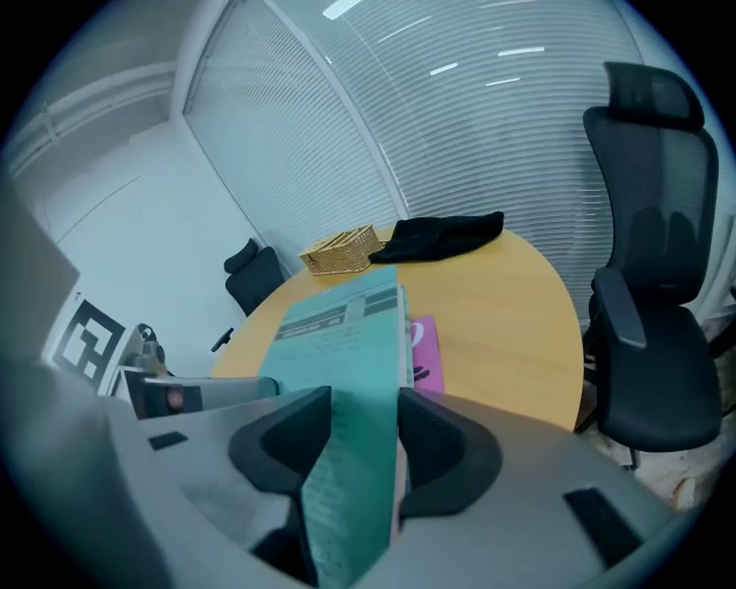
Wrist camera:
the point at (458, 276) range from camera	10.8 inches
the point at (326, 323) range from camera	5.8 inches
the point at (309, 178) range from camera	27.7 inches
